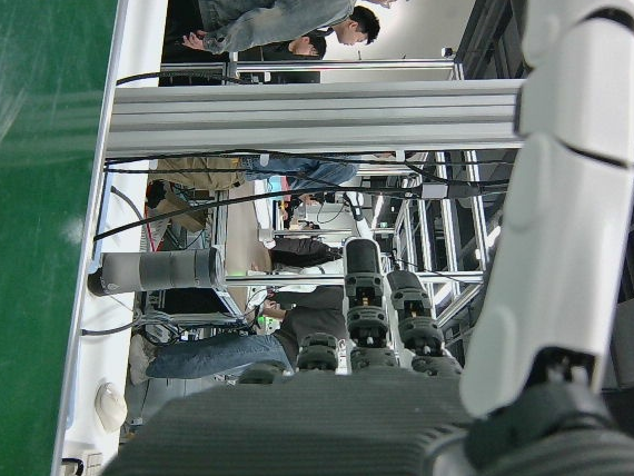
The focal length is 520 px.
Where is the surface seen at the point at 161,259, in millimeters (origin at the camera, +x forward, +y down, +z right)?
(954, 40, -286)

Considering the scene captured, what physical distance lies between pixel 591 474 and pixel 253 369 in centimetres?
9.2

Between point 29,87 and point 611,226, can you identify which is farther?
point 29,87

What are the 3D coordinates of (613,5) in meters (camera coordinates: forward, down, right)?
(0.074, -0.034, 0.043)

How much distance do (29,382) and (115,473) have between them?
187mm

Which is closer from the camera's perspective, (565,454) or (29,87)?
(565,454)

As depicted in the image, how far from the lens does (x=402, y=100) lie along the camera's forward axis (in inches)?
18.92

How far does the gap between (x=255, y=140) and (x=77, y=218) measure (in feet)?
0.724

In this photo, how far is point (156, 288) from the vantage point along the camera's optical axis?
0.974 metres

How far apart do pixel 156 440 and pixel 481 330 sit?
0.054m

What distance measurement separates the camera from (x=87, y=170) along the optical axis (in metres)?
0.299

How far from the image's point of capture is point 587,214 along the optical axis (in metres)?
0.069

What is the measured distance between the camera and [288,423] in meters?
0.087

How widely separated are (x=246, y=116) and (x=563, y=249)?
435 mm

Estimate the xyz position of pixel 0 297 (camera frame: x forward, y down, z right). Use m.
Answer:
(0.210, 0.024, -0.129)

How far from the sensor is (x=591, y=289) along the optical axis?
0.069 meters

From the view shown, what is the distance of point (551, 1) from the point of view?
79mm

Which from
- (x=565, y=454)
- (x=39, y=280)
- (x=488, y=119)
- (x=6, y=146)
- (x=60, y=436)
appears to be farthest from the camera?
(x=488, y=119)

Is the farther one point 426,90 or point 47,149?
point 426,90

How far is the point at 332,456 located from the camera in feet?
0.261

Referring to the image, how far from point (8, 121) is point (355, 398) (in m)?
0.196

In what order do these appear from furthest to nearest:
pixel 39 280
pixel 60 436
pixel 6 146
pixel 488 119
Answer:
pixel 488 119 → pixel 60 436 → pixel 39 280 → pixel 6 146

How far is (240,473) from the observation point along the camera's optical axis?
0.254 feet
